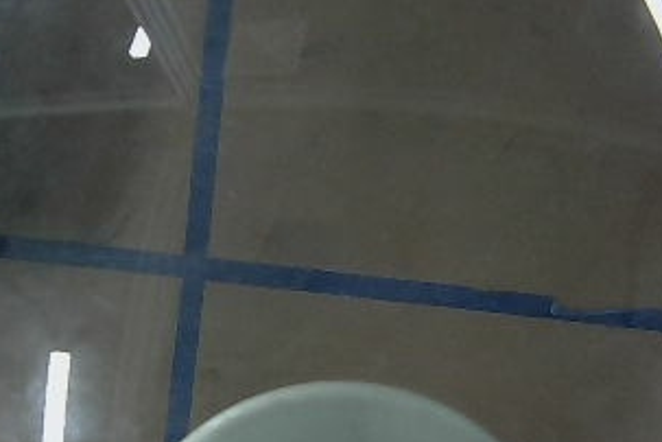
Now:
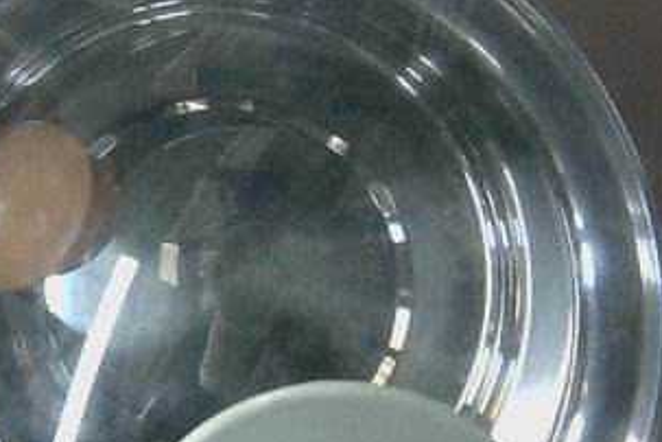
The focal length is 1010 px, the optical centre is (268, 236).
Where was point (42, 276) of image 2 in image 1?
out of view
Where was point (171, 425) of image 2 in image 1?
out of view
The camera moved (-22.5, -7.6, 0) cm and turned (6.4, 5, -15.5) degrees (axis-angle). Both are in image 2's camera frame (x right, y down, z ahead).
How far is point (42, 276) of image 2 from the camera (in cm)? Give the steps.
Match in image 1: out of view, so can't triangulate
Depth by eye ≈ 26.2 cm
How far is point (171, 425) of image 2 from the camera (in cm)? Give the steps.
Match in image 1: out of view, so can't triangulate
Depth by eye ≈ 27.8 cm
